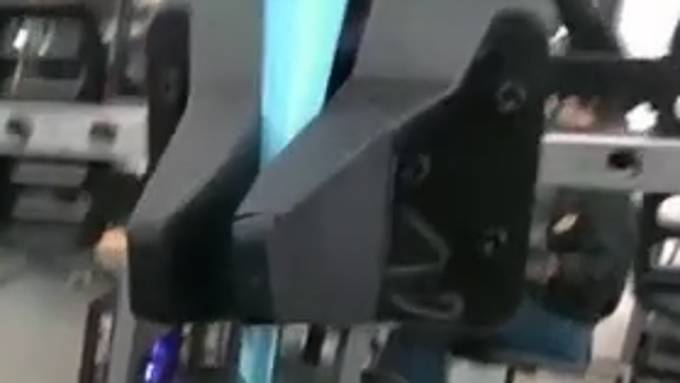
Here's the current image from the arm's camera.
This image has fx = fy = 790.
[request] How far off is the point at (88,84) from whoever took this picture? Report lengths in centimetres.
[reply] 17.3 cm
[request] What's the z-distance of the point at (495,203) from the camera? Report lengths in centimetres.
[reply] 14.0 cm
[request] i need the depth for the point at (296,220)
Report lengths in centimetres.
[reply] 9.4 cm
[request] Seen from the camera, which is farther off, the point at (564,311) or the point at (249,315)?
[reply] The point at (564,311)
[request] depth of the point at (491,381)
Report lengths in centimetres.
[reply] 277.2 cm
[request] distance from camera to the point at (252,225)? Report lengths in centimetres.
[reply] 9.1 cm
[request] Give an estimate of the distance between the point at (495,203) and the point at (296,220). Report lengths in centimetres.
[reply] 5.6 cm
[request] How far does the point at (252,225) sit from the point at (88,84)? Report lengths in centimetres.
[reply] 9.8 cm
